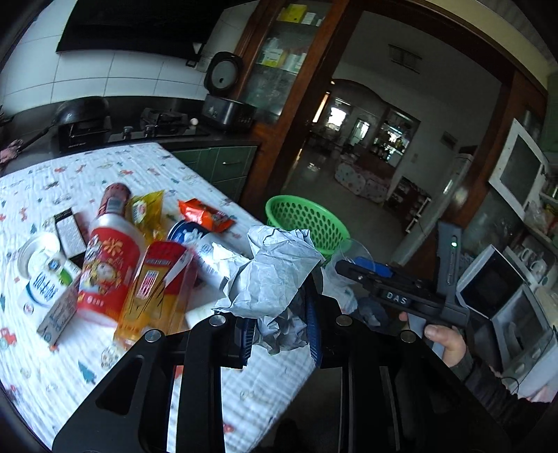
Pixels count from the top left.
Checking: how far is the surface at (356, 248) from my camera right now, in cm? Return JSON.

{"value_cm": 31.3}

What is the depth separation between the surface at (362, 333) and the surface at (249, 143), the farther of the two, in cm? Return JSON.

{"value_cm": 113.5}

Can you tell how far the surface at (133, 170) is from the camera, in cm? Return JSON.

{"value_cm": 45.2}

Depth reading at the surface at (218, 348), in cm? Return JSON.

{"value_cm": 6.5}

